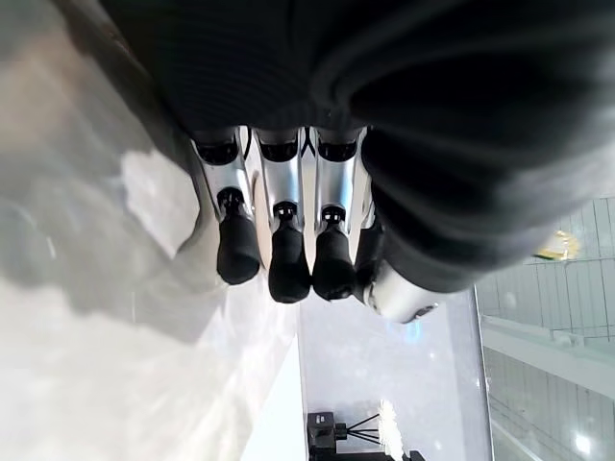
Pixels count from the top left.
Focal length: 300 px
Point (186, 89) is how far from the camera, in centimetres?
approx. 7.8 centimetres
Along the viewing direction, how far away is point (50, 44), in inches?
approx. 2.9 inches
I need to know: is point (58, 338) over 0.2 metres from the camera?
no
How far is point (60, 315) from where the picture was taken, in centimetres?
approx. 7.6 centimetres
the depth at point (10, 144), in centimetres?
approx. 6.5 centimetres
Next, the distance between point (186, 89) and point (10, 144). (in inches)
approx. 1.6 inches
